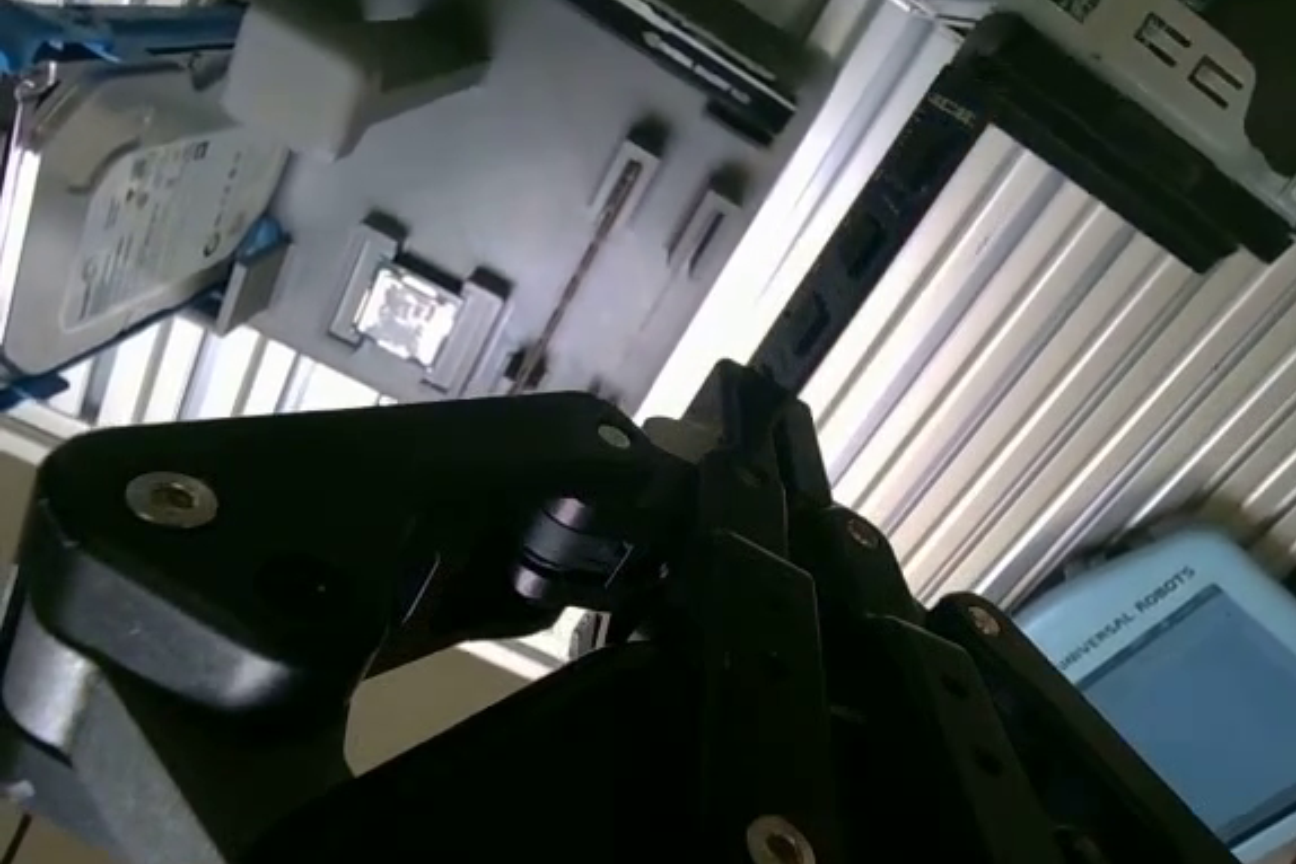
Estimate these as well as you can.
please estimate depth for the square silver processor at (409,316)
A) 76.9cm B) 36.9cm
B)
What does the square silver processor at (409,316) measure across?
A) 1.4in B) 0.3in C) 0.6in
A)
